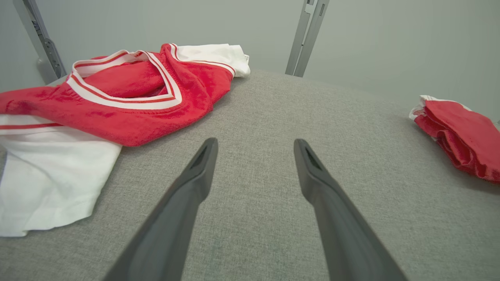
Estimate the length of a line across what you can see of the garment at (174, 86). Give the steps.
Real size ≈ 28.5 cm
Edge pixels: (46, 118), (248, 68)
Size in pixels = sqrt((248 - 46)^2 + (118 - 68)^2) = 208 px
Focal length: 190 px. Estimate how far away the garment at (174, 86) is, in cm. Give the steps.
Depth = focal length * real size / size in pixels = 190 * 28.5 / 208 = 26.0 cm
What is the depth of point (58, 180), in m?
0.156
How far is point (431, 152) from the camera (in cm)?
27.4
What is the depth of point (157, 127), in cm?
20.7
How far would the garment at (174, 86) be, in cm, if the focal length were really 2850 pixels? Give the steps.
Depth = focal length * real size / size in pixels = 2850 * 28.5 / 208 = 390.5 cm
